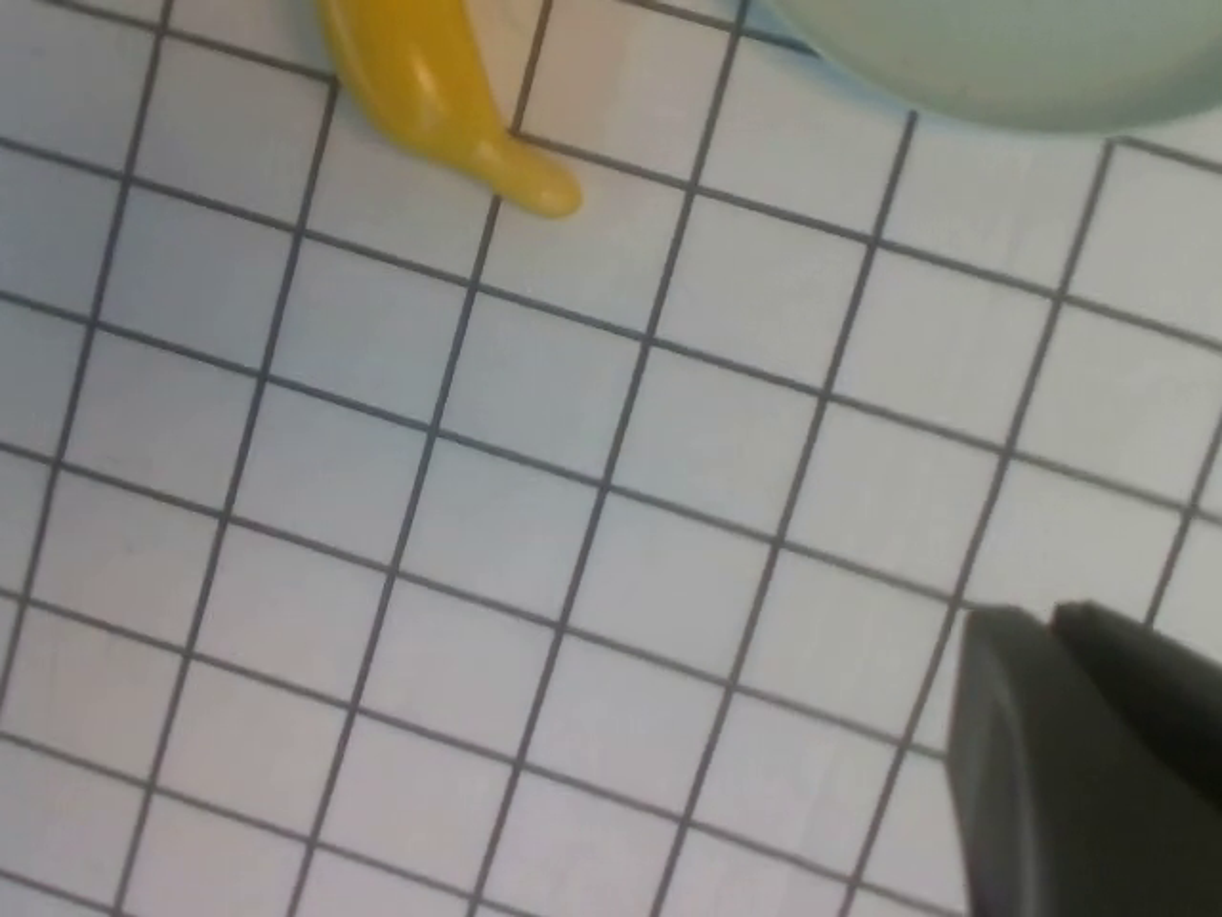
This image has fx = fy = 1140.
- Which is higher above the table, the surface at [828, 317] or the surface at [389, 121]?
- the surface at [389, 121]
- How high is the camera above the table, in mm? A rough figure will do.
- 307 millimetres
